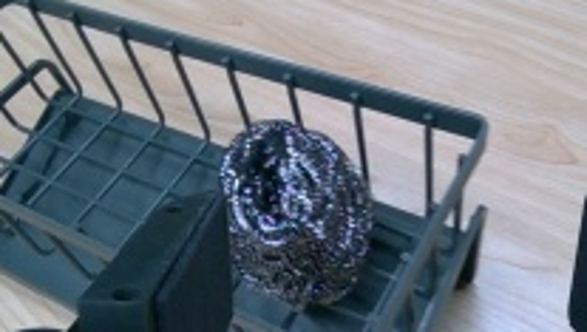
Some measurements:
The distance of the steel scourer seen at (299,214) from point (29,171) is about sixteen centimetres.
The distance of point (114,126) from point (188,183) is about five centimetres.
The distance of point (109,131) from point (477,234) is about nineteen centimetres.
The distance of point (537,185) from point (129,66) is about twenty-six centimetres.
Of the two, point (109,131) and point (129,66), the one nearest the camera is point (109,131).
